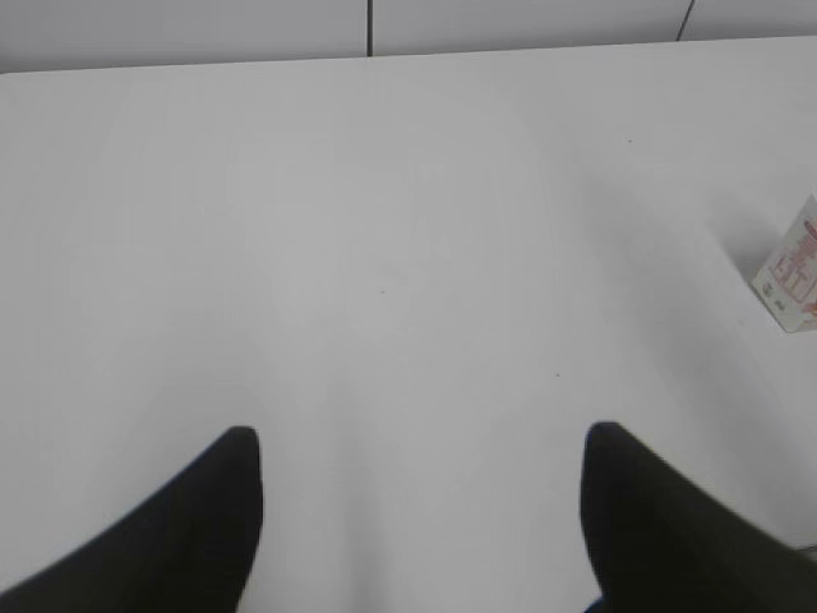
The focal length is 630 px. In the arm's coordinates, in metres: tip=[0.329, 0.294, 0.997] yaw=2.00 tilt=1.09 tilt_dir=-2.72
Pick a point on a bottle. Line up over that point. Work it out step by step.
Bottle: at (797, 270)
Going straight down, the gripper lands: below the picture
Offset right in the picture ≈ 0.268 m
Offset up in the picture ≈ 0.252 m
Picture right, in the arm's axes = (cos(yaw), sin(yaw)) = (cos(2.00), sin(2.00)) = (-0.416, 0.909)
Picture up, in the arm's axes = (-sin(yaw), cos(yaw)) = (-0.909, -0.416)
Move = offset right × picture right + offset up × picture up = 0.268 × (-0.416, 0.909) + 0.252 × (-0.909, -0.416) = (-0.341, 0.139) m
Goal = tip + move = (0.329, 0.294) + (-0.341, 0.139) = (-0.012, 0.433) m
Distance to move = √((-0.341)² + 0.139²) = 0.368 m
Lined up to begin with (within 0.02 m)? 0.368 ≥ 0.02, so no
